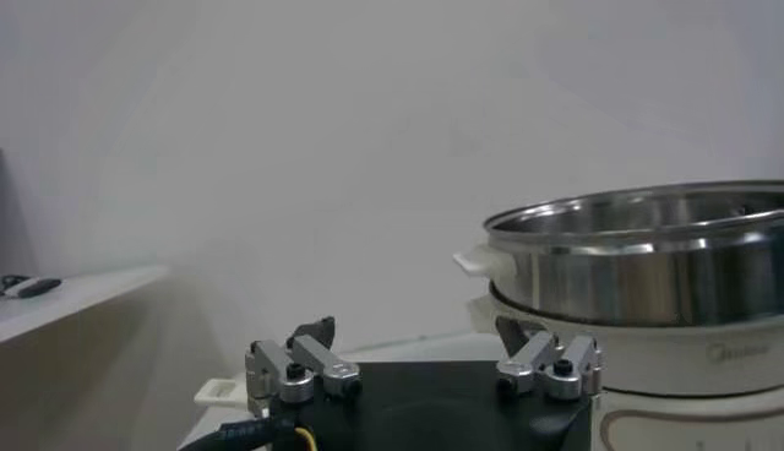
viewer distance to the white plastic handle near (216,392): 42.1 centimetres.
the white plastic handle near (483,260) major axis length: 5.5 centimetres.
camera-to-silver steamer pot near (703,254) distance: 26.8 centimetres.
